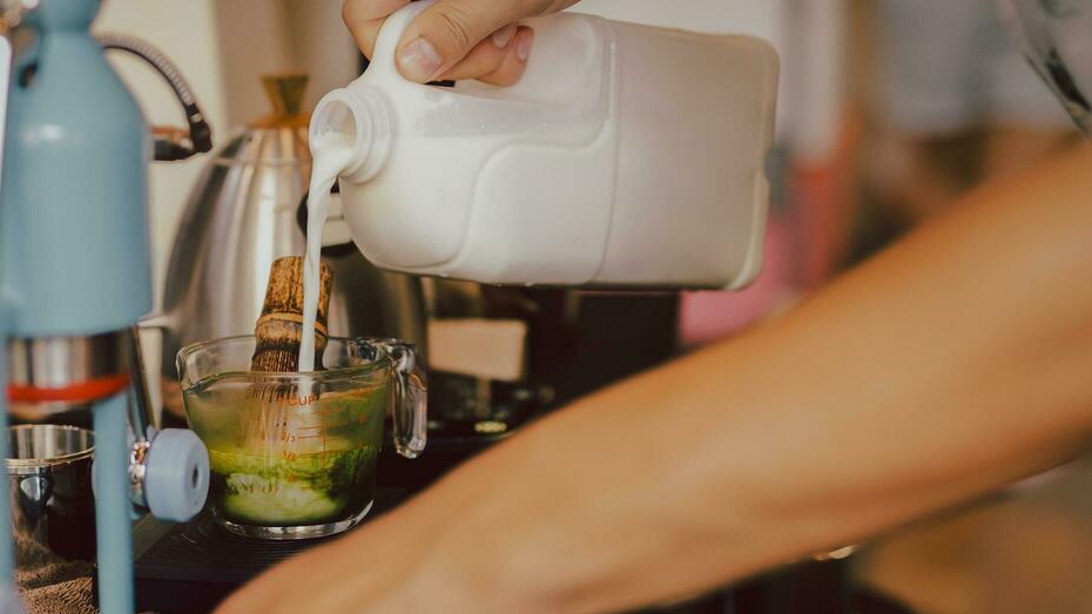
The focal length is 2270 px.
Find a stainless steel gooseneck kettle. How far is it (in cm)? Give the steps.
Pixel: (270, 230)
Edge pixels: (228, 144), (335, 335)
Size in pixels = sqrt((335 - 228)^2 + (335 - 144)^2) = 219 px
Real size: about 12.5 cm
Depth = focal length * real size / size in pixels = 2270 * 12.5 / 219 = 129.6 cm
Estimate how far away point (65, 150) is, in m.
0.878
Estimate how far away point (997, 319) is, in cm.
82.4
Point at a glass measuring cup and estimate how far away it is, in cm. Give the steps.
Pixel: (301, 431)
Edge pixels: (206, 450), (425, 406)
Size in pixels = sqrt((425 - 206)^2 + (450 - 406)^2) = 223 px
Real size: about 10.9 cm
Depth = focal length * real size / size in pixels = 2270 * 10.9 / 223 = 111.0 cm
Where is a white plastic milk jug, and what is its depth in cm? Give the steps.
Pixel: (561, 160)
Edge pixels: (316, 167), (764, 153)
Size in pixels = sqrt((764 - 316)^2 + (167 - 153)^2) = 448 px
Real size: about 23.1 cm
Depth = focal length * real size / size in pixels = 2270 * 23.1 / 448 = 117.0 cm
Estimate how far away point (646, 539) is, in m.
0.858
